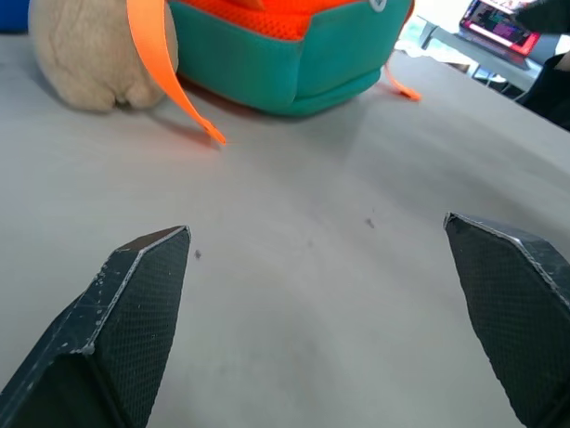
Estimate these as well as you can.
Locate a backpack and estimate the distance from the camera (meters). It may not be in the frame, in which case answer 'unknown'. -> column 293, row 56, 0.240 m
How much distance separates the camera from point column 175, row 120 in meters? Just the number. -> 0.241
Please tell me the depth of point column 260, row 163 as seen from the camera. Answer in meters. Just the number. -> 0.239
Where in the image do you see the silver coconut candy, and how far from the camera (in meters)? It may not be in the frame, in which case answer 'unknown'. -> unknown
